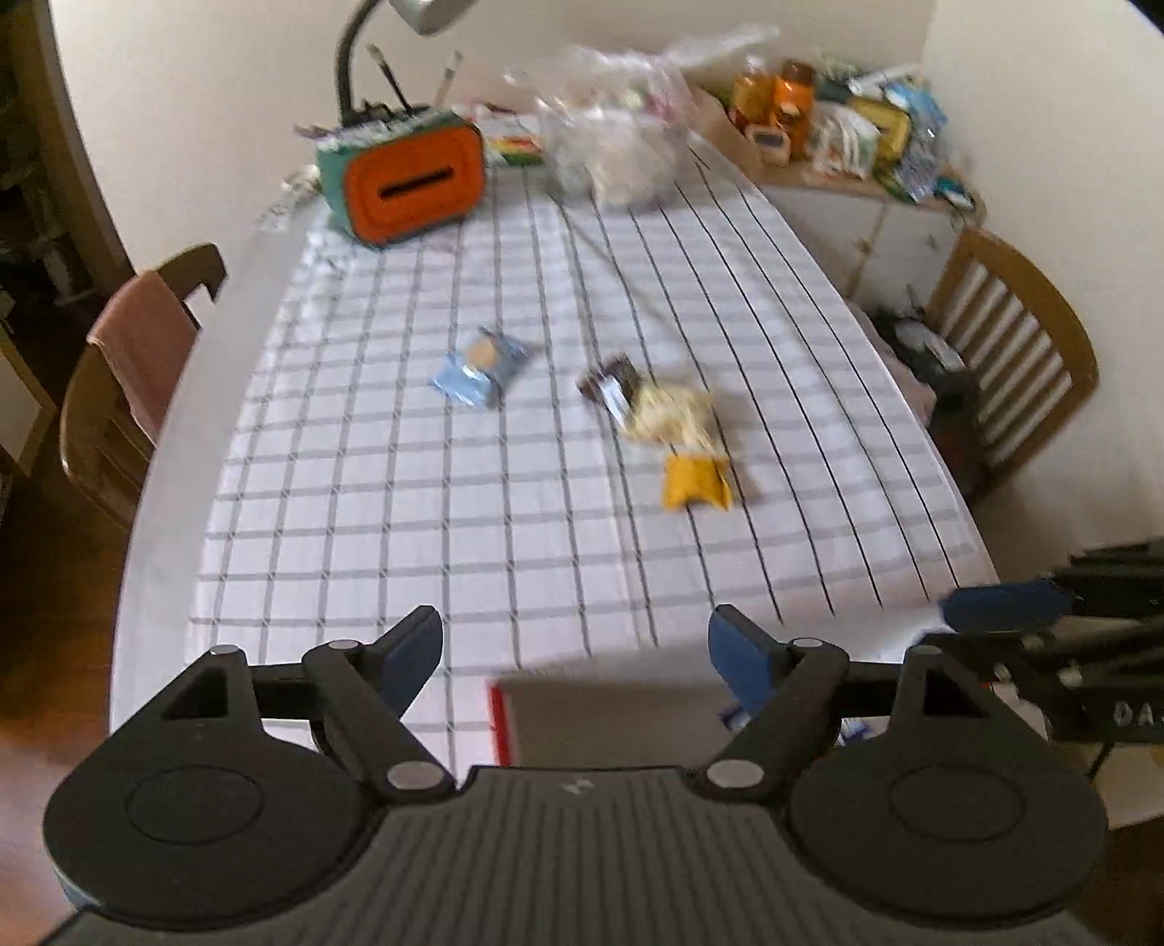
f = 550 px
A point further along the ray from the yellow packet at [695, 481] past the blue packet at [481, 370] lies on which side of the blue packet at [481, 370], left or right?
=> Left.
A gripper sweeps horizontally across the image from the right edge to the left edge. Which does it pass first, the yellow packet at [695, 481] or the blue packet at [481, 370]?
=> The yellow packet.
